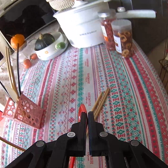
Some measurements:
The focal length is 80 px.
By my estimate, the point at [39, 112] is twenty-seven centimetres from the camera.
The depth at the point at [113, 167] is four centimetres.
The point at [95, 32] and the point at [113, 167] are thirty-eight centimetres apart.
By my estimate, the point at [56, 105] is twenty-nine centimetres from the camera.
The z-distance from the camera to the point at [101, 10] is twenty-six centimetres.
The camera sees the point at [105, 90] at a depth of twenty-six centimetres.
The point at [95, 32] lies at roughly thirty-three centimetres from the camera.
